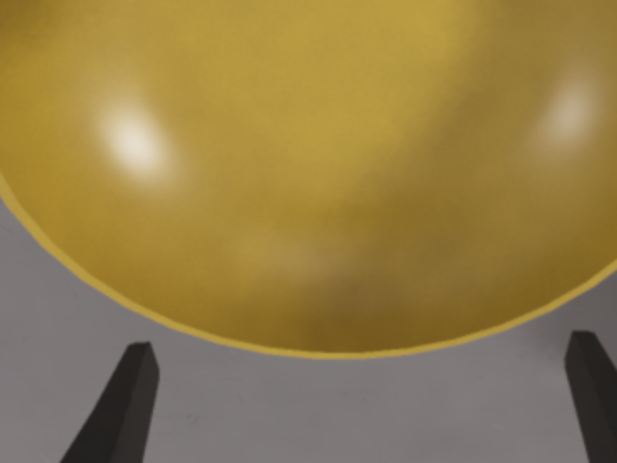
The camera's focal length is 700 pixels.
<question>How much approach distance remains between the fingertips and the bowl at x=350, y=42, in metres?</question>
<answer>0.087 metres</answer>
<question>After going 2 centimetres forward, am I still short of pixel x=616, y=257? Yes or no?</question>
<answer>yes</answer>
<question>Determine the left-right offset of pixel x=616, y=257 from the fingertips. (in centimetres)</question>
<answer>right: 6.5 centimetres</answer>
